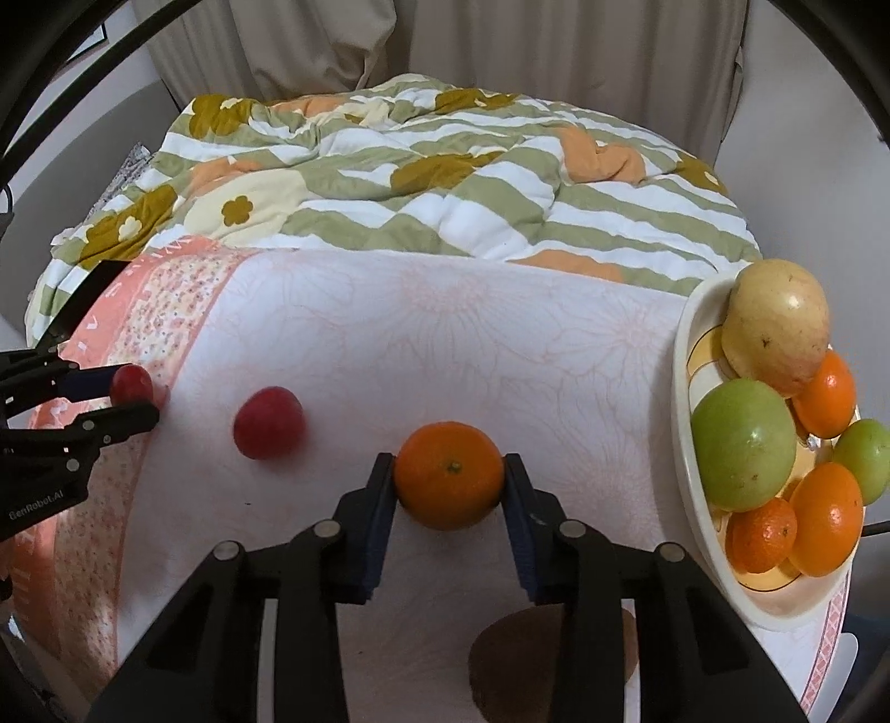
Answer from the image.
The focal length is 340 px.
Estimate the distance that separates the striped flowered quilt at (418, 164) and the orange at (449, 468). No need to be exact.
23 inches
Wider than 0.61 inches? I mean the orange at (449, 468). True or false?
true
